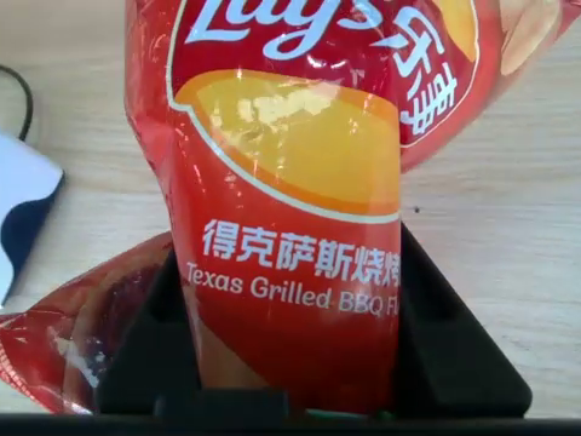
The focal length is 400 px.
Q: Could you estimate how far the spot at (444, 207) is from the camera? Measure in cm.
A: 24.9 centimeters.
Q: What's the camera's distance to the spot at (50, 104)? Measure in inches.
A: 12.5 inches.
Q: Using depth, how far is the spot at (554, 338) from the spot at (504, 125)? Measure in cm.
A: 13.2 centimeters.
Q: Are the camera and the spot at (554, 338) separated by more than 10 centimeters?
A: Yes.
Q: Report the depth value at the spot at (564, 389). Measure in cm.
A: 20.7 centimeters.
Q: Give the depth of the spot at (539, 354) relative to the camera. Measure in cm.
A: 21.4 centimeters.
